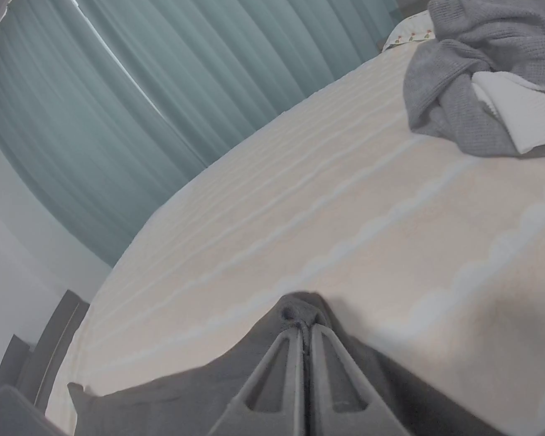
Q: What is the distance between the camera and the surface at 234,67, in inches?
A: 42.8 in
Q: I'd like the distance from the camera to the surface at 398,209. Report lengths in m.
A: 0.150 m
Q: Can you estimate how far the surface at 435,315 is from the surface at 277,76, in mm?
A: 1350 mm
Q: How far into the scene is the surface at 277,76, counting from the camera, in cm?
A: 111.5 cm
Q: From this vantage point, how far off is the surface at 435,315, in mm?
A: 85 mm
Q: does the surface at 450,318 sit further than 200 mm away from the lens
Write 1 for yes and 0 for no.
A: 0
